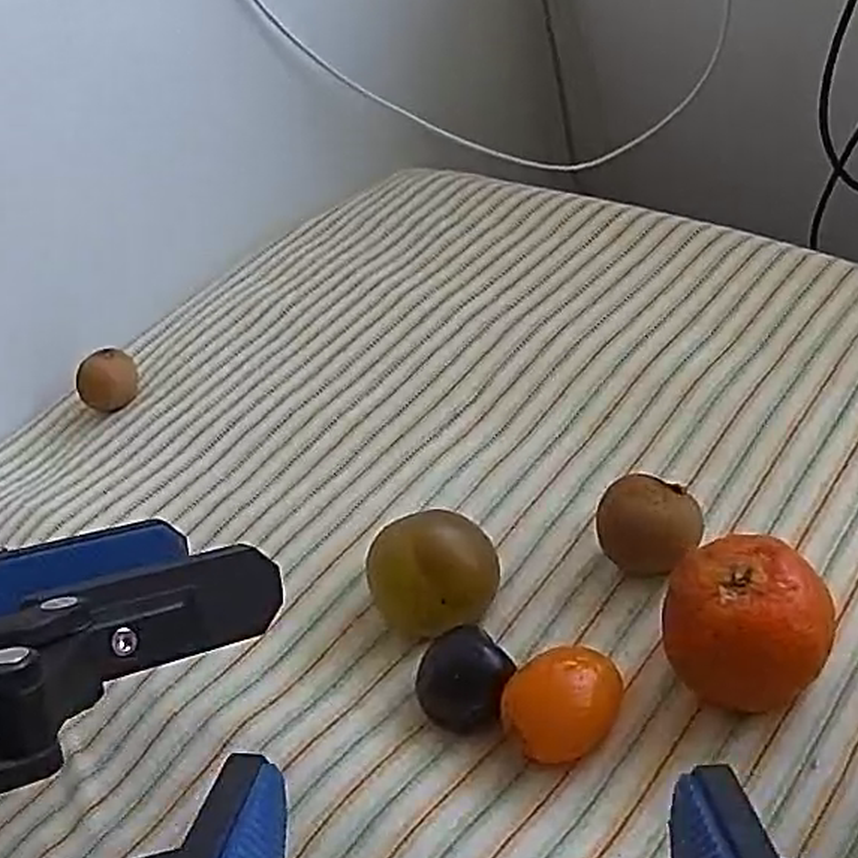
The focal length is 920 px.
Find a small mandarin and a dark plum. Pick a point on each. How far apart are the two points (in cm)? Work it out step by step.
Small mandarin: at (562, 704), depth: about 20.1 cm
Dark plum: at (460, 677), depth: about 21.5 cm
Gap across the image: about 2.3 cm
Depth gap = 21.5 - 20.1 = 1.4 cm
Straight-line distance = sqrt(gap across the image^2 + depth gap^2) = sqrt(2.3^2 + 1.4^2) = 2.7 cm
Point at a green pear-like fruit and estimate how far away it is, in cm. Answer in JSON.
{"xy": [430, 572], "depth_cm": 23.1}
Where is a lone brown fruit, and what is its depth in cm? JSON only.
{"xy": [108, 378], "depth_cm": 34.3}
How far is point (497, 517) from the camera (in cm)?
26.6
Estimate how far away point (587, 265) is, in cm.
34.8
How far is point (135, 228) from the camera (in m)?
0.372
